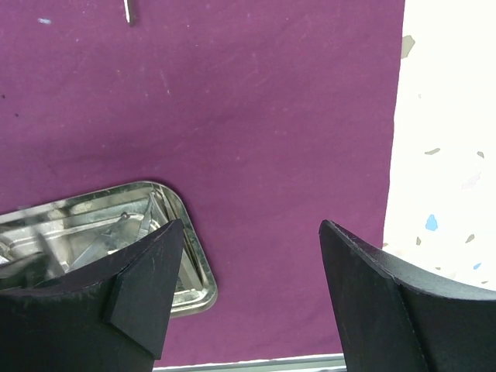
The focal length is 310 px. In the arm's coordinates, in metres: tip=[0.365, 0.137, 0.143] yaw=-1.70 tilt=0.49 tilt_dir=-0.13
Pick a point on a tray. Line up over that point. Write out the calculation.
Tray: at (71, 222)
Going straight down, the gripper lands at: (252, 156)
Offset right in the image ≈ -0.176 m
Offset up in the image ≈ -0.066 m
Image right, in the arm's axes = (cos(yaw), sin(yaw)) = (cos(-1.70), sin(-1.70)) = (-0.129, -0.992)
Image up, in the arm's axes = (-sin(yaw), cos(yaw)) = (0.992, -0.129)
Move = offset right × image right + offset up × image up = -0.176 × (-0.129, -0.992) + (-0.066) × (0.992, -0.129) = (-0.043, 0.183) m
Target = tip + move = (0.365, 0.137) + (-0.043, 0.183) = (0.322, 0.320) m
Length of the move = √((-0.043)² + 0.183²) = 0.188 m
Already lined up (within 0.02 m)? 0.188 ≥ 0.02, so no
